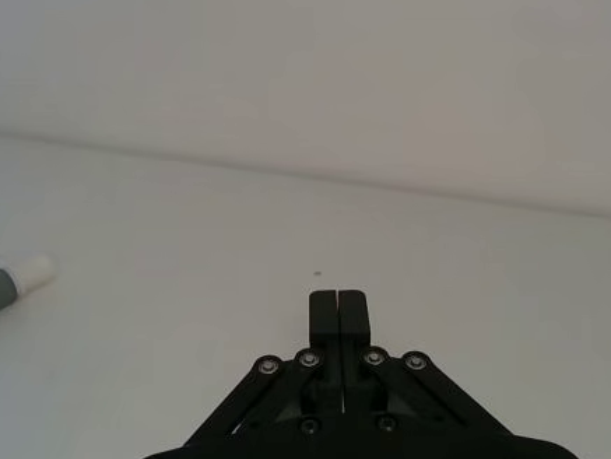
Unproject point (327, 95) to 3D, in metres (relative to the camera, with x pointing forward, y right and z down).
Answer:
(0.490, 0.020, -0.119)

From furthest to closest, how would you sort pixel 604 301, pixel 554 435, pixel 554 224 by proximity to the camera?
pixel 554 224, pixel 604 301, pixel 554 435

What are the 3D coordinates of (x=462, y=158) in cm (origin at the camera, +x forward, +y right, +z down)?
(47.5, 13.6, -6.2)

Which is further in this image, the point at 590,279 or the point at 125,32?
the point at 125,32

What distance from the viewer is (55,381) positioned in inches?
12.32

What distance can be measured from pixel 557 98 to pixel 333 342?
343 mm

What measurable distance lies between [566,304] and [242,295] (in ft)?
0.67

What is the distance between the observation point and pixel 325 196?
0.51 meters

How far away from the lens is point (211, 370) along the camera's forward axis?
0.31m

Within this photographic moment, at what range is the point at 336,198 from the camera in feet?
1.65

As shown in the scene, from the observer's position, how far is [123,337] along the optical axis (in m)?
0.34

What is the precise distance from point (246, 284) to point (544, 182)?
26.5 cm

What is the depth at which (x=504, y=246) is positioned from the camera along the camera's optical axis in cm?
40.8

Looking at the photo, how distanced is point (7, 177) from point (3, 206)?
0.215 feet

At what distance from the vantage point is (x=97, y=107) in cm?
60.1

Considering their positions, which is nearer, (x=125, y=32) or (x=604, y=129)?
(x=604, y=129)

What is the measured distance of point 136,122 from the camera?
593 millimetres

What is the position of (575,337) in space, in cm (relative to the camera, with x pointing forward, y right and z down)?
(29.4, 14.7, 5.9)

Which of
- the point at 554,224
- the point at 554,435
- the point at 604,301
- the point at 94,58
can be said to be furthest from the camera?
the point at 94,58

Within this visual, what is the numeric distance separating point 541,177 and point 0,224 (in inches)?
18.52

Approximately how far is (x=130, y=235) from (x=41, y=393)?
177 millimetres

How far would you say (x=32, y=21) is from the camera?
0.57 metres
